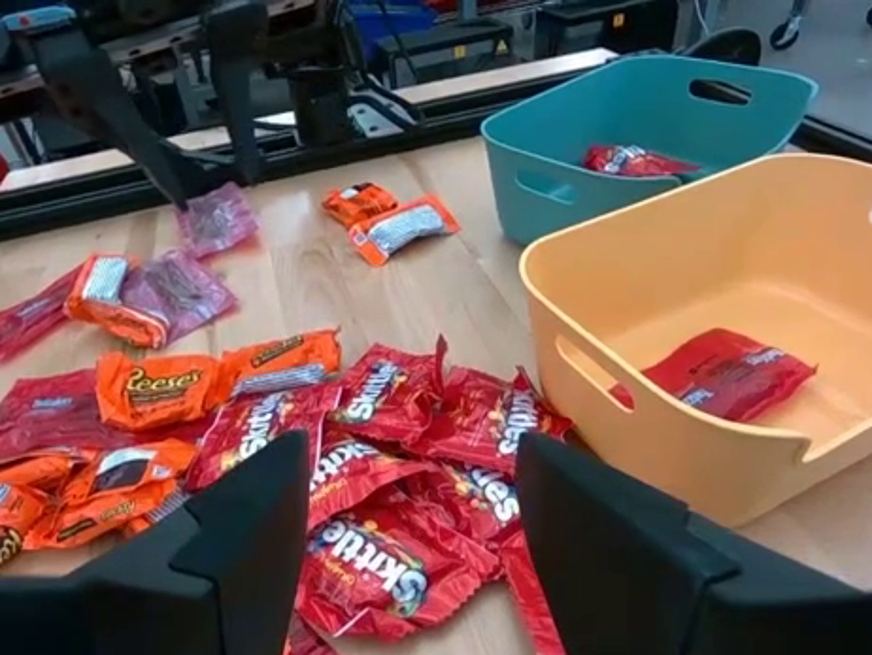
Q: Which way should the orange bin seen at (793,253) slide to get farther from the centre of the photo, right or left? Answer in JSON.
A: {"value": "right"}
Q: Which vertical edge of the picture, left or right, is nearest to the orange bin seen at (793,253)? Answer in JSON.
A: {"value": "right"}
